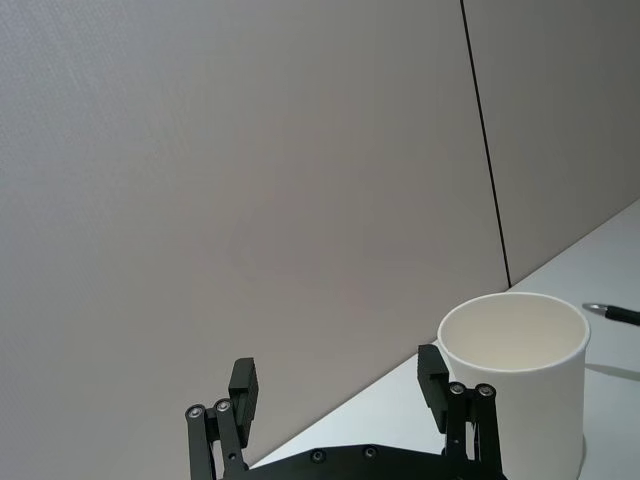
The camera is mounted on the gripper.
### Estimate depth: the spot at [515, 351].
approximately 285 millimeters

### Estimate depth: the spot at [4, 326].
approximately 247 millimeters

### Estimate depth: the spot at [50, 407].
approximately 264 millimeters

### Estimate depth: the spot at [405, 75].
approximately 382 millimeters

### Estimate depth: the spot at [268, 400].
approximately 345 millimeters

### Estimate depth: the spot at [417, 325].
approximately 424 millimeters

